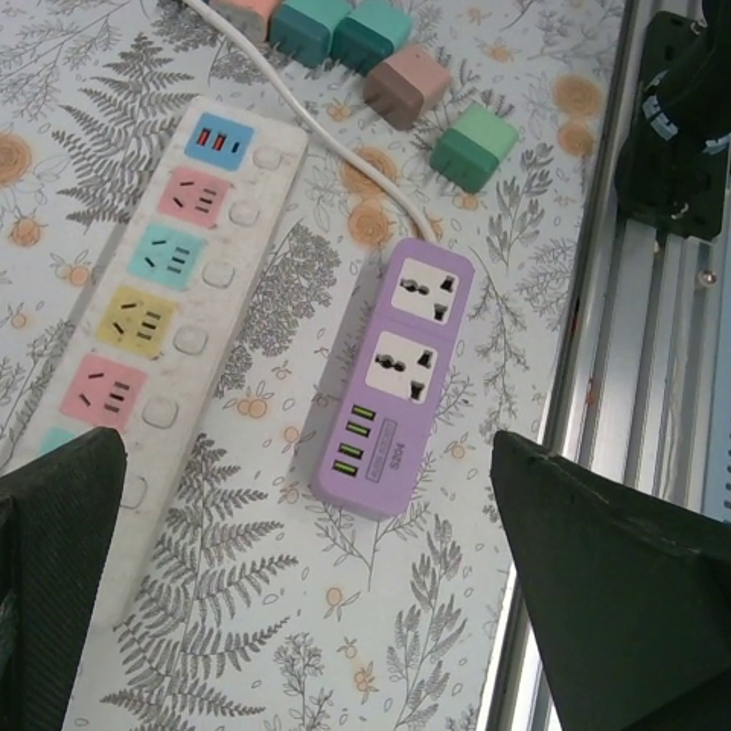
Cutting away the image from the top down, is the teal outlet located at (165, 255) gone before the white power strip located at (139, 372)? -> Yes.
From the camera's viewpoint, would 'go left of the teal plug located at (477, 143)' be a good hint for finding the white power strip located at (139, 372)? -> Yes.
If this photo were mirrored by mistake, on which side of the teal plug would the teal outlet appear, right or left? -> Right.
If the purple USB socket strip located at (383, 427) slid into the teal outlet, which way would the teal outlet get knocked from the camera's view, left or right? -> Left.
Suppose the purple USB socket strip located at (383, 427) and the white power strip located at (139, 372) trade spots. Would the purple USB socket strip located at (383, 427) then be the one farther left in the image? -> Yes.
